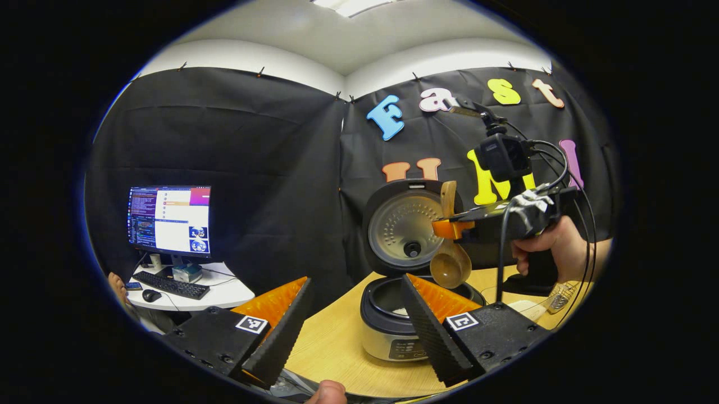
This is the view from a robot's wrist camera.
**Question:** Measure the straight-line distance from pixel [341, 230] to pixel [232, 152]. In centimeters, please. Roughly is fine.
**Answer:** 76

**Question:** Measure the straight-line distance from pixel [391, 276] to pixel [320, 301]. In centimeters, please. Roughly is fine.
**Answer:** 74

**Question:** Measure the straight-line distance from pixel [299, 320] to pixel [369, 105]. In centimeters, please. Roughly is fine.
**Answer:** 127

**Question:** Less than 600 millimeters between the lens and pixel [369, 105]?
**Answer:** no

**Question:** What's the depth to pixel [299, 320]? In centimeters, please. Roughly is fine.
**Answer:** 9

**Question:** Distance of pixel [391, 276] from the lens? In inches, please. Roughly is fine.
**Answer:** 15

